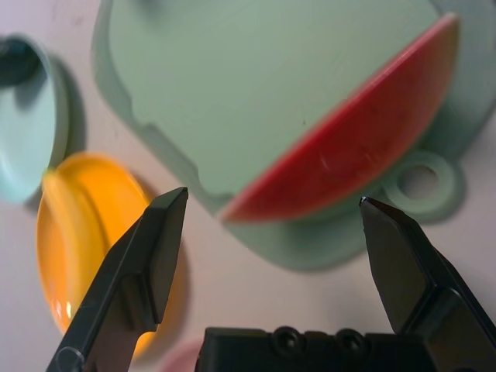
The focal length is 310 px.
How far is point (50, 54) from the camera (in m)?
0.38
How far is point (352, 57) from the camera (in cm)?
19.1
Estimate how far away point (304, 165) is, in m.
0.14
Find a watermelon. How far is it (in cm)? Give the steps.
Location: (349, 155)
Endpoints: (264, 222), (454, 58)
Span in pixels = sqrt((454 - 264)^2 + (222 - 58)^2) = 251 px
True span: about 10.9 cm
Distance = focal length * true span / span in pixels = 310 * 10.9 / 251 = 13.5 cm
